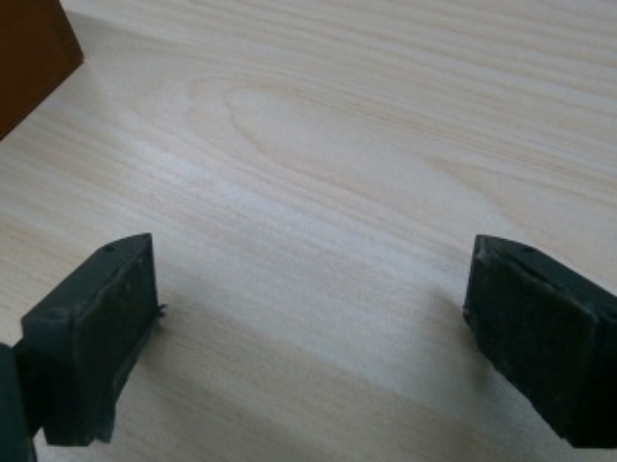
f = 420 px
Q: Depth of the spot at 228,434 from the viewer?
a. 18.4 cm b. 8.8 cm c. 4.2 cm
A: b
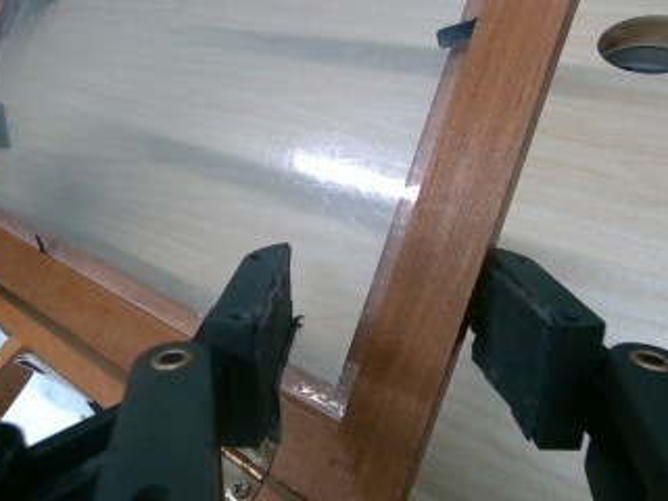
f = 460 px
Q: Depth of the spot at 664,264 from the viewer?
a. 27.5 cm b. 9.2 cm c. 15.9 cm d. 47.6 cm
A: c
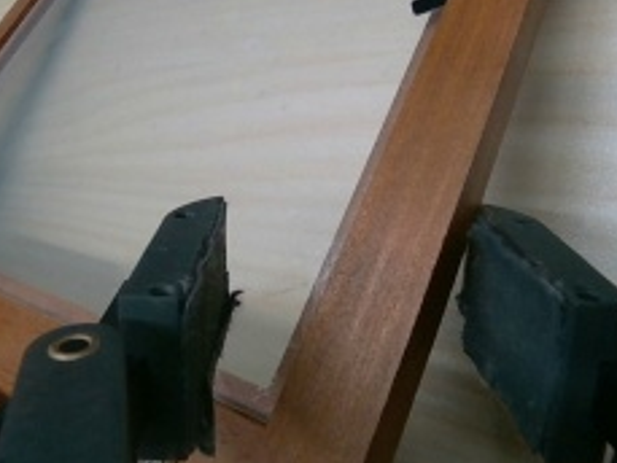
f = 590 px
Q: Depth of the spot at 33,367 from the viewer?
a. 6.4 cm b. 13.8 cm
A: a
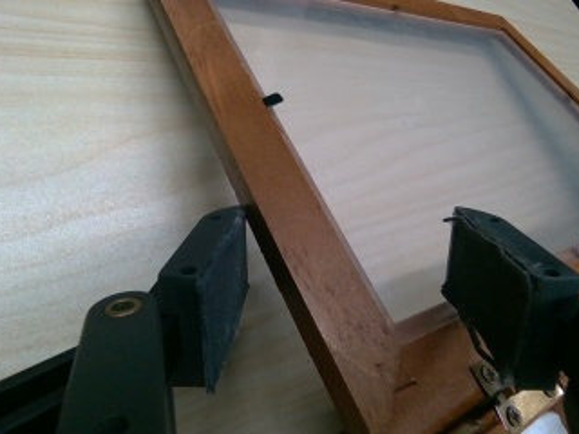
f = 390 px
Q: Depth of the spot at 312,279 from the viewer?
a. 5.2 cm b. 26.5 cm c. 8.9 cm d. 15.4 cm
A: c
